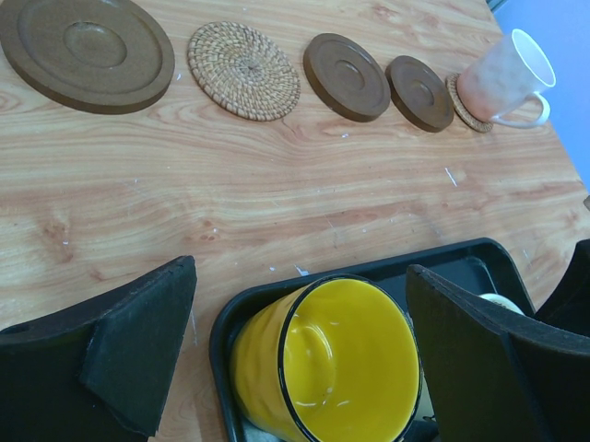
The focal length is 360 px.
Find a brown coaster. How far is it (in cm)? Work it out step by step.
Location: (345, 75)
Opposite edges: (310, 42), (381, 112)
Apparent span = √((381 - 310)² + (112 - 42)²) = 100 px
Actual span ≈ 10.5 cm
Depth = focal length · actual span / apparent span = 360 · 10.5 / 100 = 37.8 cm
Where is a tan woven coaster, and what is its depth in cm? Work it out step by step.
Location: (238, 66)
Opposite edges: (200, 28), (286, 114)
Apparent span = √((286 - 200)² + (114 - 28)²) = 122 px
Actual span ≈ 10.6 cm
Depth = focal length · actual span / apparent span = 360 · 10.6 / 122 = 31.3 cm
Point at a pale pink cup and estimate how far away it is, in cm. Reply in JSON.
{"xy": [511, 75], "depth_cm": 44.0}
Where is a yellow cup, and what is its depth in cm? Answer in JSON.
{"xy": [326, 363], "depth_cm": 25.3}
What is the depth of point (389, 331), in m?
0.21
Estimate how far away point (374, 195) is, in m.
0.36
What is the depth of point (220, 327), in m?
0.22
